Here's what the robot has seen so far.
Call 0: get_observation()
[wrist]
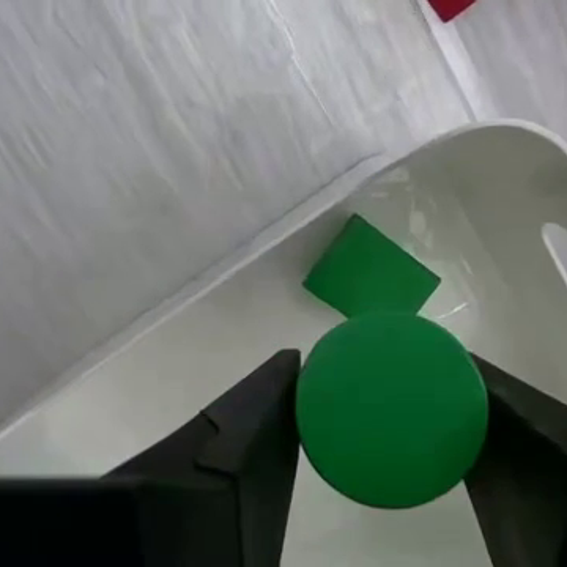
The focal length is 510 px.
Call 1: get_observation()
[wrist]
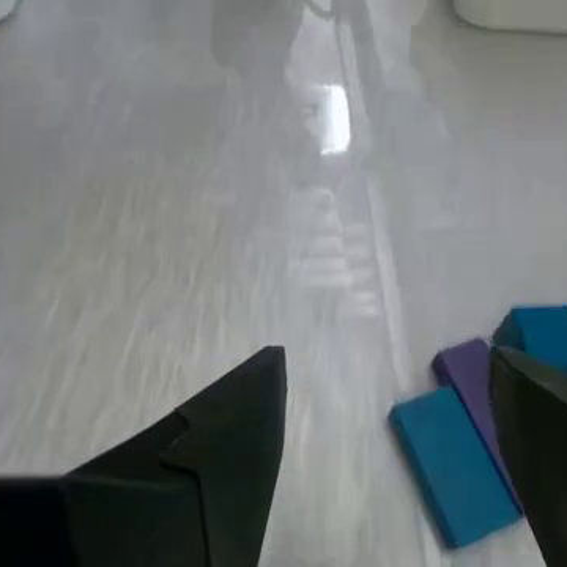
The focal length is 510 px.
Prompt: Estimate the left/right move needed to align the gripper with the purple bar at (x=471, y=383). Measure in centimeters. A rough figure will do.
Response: 5 right

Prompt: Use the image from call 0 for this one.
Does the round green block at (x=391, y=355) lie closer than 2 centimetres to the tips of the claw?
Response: no

